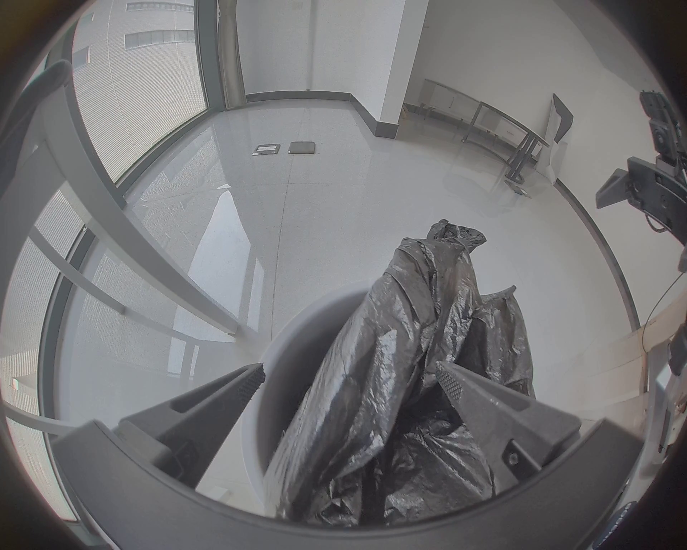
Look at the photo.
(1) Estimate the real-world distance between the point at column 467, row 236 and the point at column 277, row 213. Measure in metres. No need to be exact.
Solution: 0.49 metres.
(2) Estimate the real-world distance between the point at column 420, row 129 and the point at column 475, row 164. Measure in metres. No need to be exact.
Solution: 0.59 metres.
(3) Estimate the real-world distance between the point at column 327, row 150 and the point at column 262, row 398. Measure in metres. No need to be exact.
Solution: 0.94 metres.
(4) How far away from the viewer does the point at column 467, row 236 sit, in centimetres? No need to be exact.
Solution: 32 centimetres.
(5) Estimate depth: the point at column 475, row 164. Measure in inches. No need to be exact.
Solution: 39 inches.
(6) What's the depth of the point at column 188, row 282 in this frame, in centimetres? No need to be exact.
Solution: 20 centimetres.
